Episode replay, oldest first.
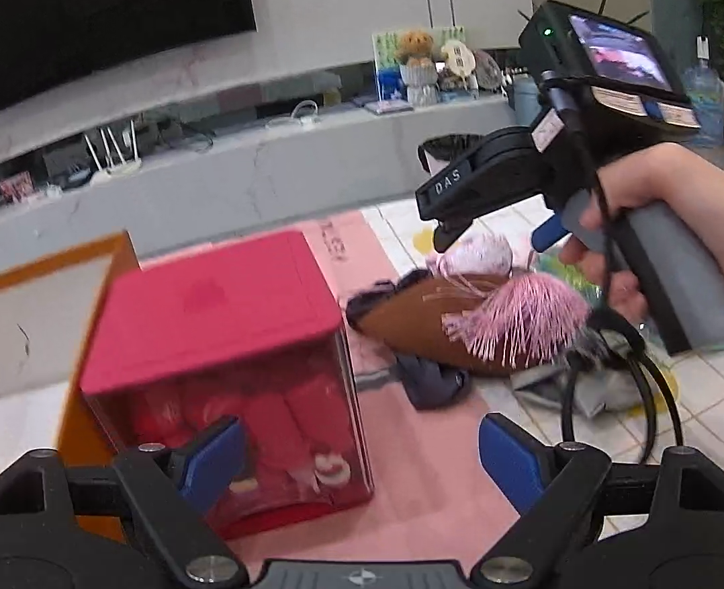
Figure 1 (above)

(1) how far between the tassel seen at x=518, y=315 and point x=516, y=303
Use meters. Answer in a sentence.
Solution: The tassel seen at x=518, y=315 and point x=516, y=303 sit about 0.011 m from each other.
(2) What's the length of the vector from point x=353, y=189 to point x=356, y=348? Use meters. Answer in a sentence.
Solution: The distance of point x=353, y=189 from point x=356, y=348 is about 1.445 m.
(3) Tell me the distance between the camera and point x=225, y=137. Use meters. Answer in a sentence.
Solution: Point x=225, y=137 has a depth from the camera of 1.717 m.
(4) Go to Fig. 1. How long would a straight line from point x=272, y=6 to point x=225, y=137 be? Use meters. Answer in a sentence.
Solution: Point x=272, y=6 and point x=225, y=137 sit about 0.525 m from each other.
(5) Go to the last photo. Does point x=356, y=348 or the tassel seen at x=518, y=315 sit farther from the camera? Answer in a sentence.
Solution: Of the two, point x=356, y=348 and the tassel seen at x=518, y=315, the farther is point x=356, y=348.
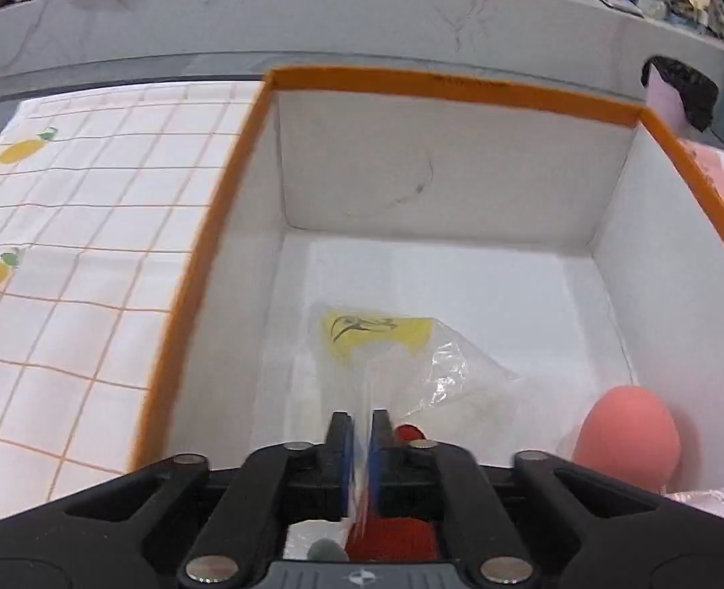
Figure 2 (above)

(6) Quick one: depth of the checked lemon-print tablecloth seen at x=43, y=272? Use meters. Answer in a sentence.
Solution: From where the picture was taken, the checked lemon-print tablecloth seen at x=43, y=272 is about 0.282 m away.
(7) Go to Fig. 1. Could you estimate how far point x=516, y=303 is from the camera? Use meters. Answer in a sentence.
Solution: Along the camera's viewing axis, point x=516, y=303 is 0.320 m out.
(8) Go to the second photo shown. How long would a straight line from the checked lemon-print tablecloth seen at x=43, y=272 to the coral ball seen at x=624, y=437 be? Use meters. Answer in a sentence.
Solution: The distance separating the checked lemon-print tablecloth seen at x=43, y=272 and the coral ball seen at x=624, y=437 is roughly 0.344 m.
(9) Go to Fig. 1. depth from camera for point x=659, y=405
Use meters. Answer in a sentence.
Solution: The camera sees point x=659, y=405 at a depth of 0.268 m.
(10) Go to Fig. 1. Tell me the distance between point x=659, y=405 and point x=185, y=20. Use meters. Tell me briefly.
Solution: Straight-line distance, point x=659, y=405 to point x=185, y=20: 1.768 m.
